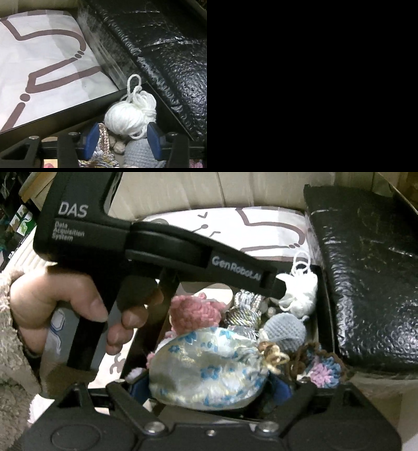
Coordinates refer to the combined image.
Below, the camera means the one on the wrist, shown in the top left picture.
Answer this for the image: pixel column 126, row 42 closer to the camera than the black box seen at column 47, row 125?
no

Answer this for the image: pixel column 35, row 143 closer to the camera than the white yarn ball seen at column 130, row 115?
yes

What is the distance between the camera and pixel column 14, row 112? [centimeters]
The camera is 20.4 centimeters from pixel column 14, row 112.

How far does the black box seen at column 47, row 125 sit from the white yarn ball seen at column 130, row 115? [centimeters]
Around 8.7 centimeters, point to point.

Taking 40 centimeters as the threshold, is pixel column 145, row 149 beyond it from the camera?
no

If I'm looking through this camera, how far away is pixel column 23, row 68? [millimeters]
The camera is 248 millimeters from pixel column 23, row 68.

